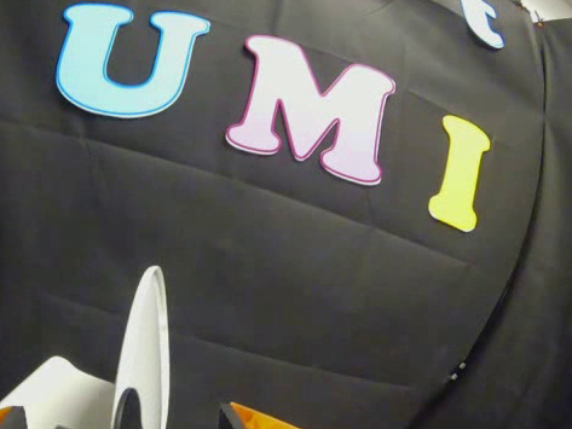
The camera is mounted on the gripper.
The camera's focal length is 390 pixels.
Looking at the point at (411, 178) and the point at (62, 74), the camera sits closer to the point at (62, 74).
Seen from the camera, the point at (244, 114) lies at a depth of 86.7 cm.
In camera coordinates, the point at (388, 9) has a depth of 95.2 cm.
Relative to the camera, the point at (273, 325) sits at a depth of 93.5 cm.
